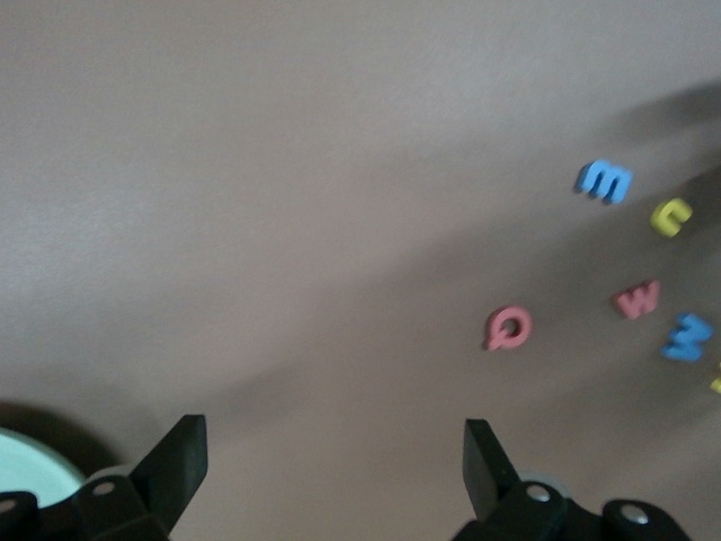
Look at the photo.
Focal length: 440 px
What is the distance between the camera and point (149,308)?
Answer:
approximately 30.2 cm
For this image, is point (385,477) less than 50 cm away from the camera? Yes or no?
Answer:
yes
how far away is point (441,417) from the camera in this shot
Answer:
approximately 35.2 cm
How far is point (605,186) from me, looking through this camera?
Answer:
approximately 33.0 cm
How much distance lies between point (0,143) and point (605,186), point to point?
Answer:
approximately 41.5 cm
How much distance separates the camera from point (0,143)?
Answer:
approximately 27.1 cm
